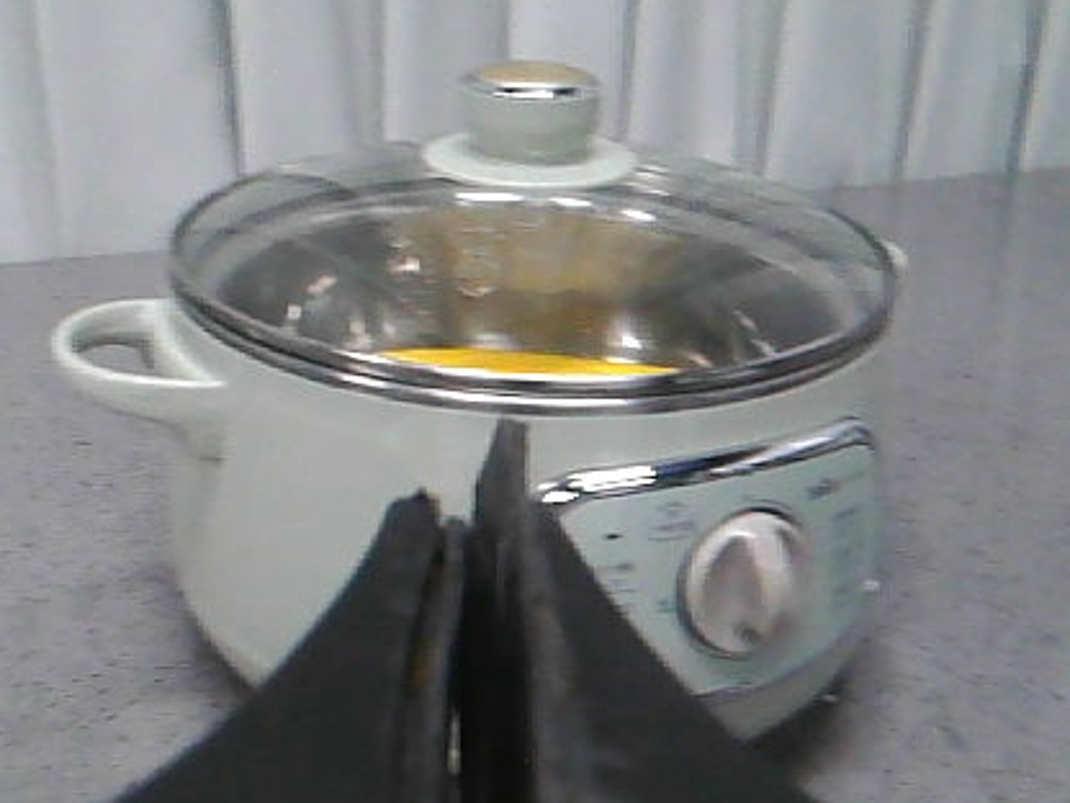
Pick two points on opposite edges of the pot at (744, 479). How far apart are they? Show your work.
Physical size ≈ 24.5 cm
Edge pixels: (56, 331), (876, 425)
Size in pixels = √((876 − 56)² + (425 − 331)²) = 825 px
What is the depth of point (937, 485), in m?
0.563
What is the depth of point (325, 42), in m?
0.816
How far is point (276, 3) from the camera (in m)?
0.791
